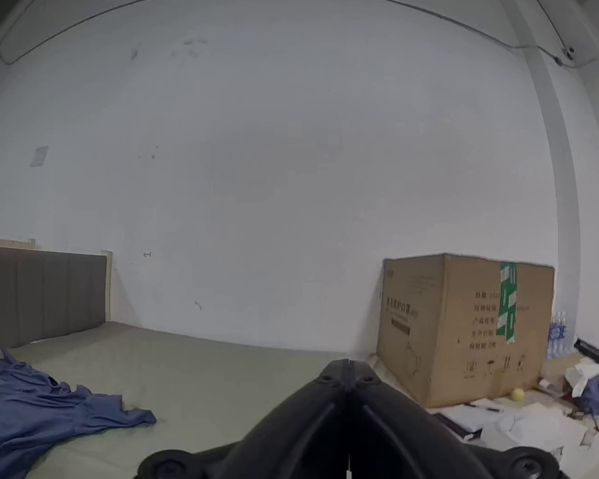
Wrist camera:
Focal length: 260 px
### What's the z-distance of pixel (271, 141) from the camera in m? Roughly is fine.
1.3 meters.

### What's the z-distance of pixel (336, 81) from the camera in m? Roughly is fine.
1.4 meters.

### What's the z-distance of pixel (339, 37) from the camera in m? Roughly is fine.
1.4 meters.

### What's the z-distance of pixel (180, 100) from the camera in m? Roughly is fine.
1.4 meters.

